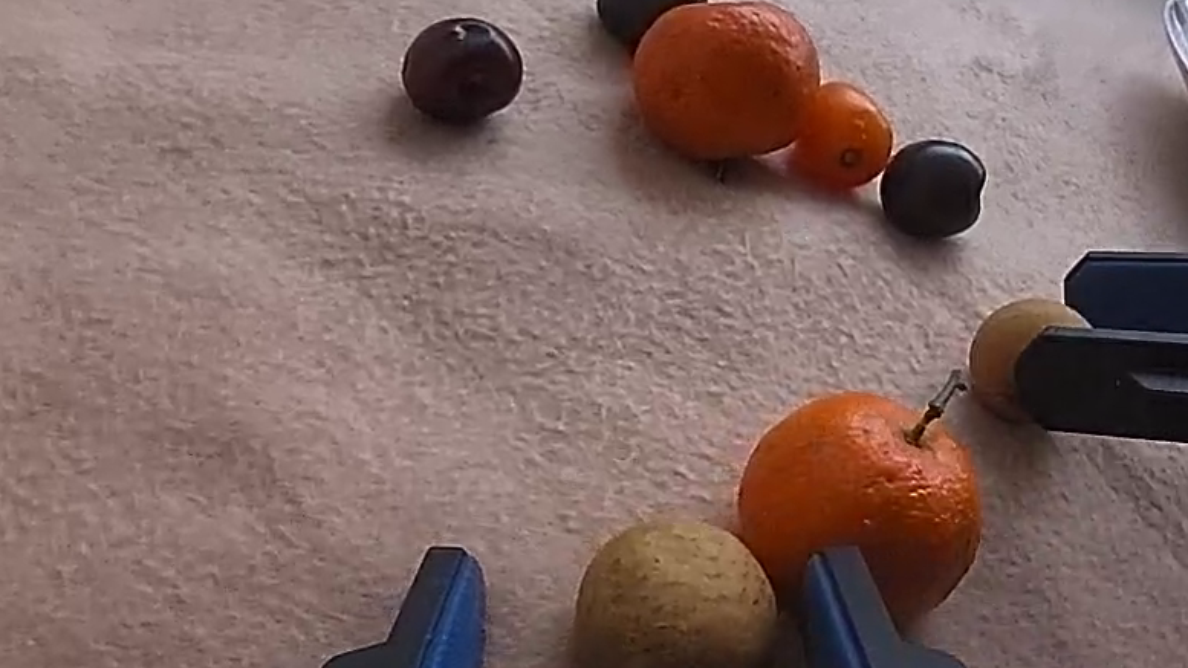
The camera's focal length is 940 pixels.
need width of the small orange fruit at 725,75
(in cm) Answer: 4.0 centimeters
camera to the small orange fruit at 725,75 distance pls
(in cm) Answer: 18.7 centimeters
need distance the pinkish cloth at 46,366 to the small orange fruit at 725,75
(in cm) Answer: 13.8 centimeters
